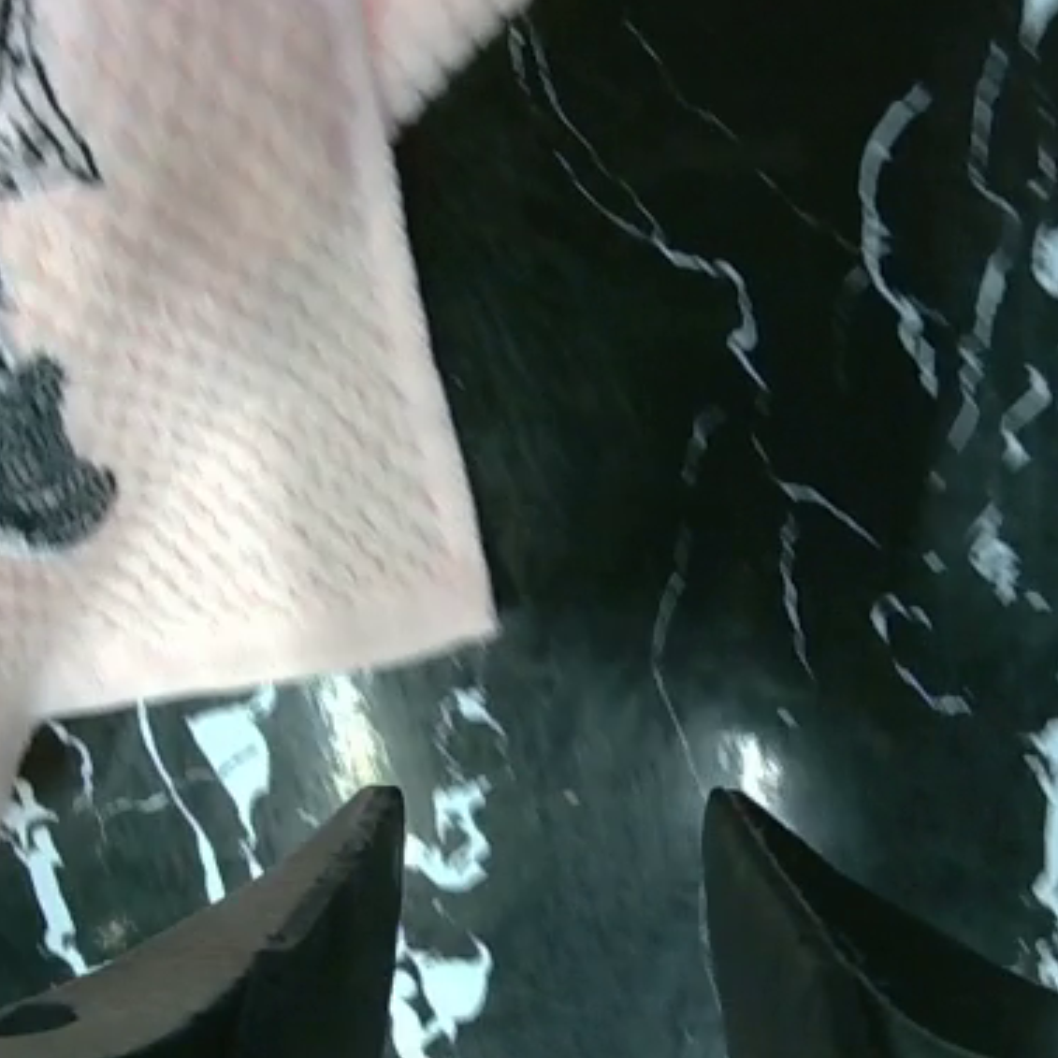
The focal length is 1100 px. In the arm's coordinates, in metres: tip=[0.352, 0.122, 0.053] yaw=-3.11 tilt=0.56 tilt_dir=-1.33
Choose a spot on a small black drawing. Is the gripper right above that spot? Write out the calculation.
Small black drawing: pixel (12, 478)
Spot straight below the gripper: (585, 710)
Error right in the picture ≈ -0.078 m
Error up in the picture ≈ 0.043 m
Picture right, in the arm's axes = (cos(yaw), sin(yaw)) = (cos(-3.11), sin(-3.11)) = (-1.000, -0.032)
Picture up, in the arm's axes = (-sin(yaw), cos(yaw)) = (0.032, -1.000)
Move = error right * picture right + error up * picture up = -0.078 * (-1.000, -0.032) + 0.043 * (0.032, -1.000) = (0.079, -0.041) m
Target = tip + move = (0.352, 0.122) + (0.079, -0.041) = (0.431, 0.081) m
Length of the move = sqrt(0.079^2 + (-0.041)^2) = 0.089 m
Lined up (within 0.02 m)? 0.089 >= 0.02, so no
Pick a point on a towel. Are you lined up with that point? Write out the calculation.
Towel: pixel (51, 408)
Spot straight below the gripper: (585, 710)
Error right in the picture ≈ -0.071 m
Error up in the picture ≈ 0.053 m
Picture right, in the arm's axes = (cos(yaw), sin(yaw)) = (cos(-3.11), sin(-3.11)) = (-1.000, -0.032)
Picture up, in the arm's axes = (-sin(yaw), cos(yaw)) = (0.032, -1.000)
Move = error right * picture right + error up * picture up = -0.071 * (-1.000, -0.032) + 0.053 * (0.032, -1.000) = (0.073, -0.051) m
Target = tip + move = (0.352, 0.122) + (0.073, -0.051) = (0.425, 0.071) m
Length of the move = sqrt(0.073^2 + (-0.051)^2) = 0.089 m
Lined up (within 0.02 m)? 0.089 >= 0.02, so no
